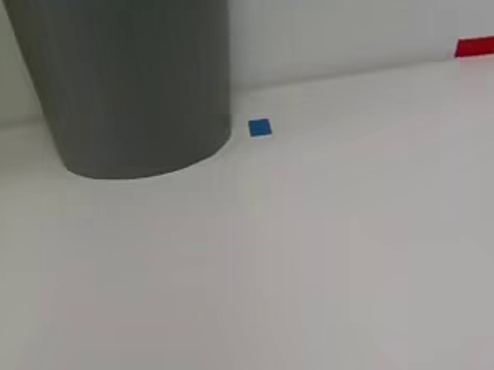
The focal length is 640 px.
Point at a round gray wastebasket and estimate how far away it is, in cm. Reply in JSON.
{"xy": [119, 7], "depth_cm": 45.2}
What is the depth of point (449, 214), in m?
0.407
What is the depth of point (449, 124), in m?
0.524
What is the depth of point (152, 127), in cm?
50.5
